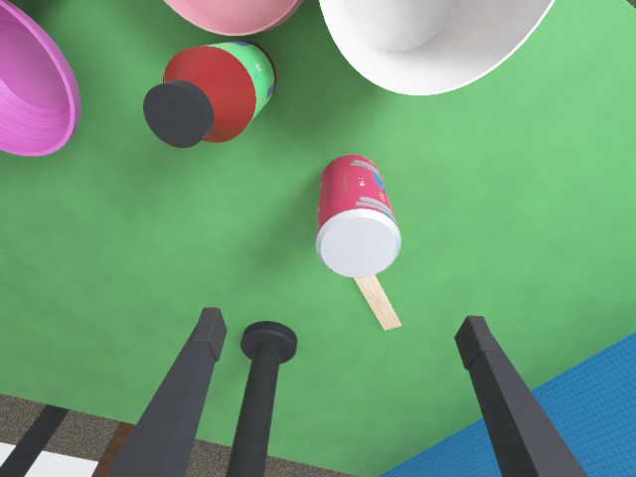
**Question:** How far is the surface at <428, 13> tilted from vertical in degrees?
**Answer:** approximately 90 degrees

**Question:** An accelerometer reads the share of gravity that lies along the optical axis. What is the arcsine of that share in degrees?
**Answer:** approximately 55 degrees

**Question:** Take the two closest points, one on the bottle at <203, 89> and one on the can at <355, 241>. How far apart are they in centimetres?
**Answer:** approximately 8 cm

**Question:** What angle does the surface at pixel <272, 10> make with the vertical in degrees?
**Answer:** approximately 90 degrees

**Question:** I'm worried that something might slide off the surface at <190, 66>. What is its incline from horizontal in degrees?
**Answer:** approximately 66 degrees

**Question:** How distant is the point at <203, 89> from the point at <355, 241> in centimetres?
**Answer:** approximately 14 cm

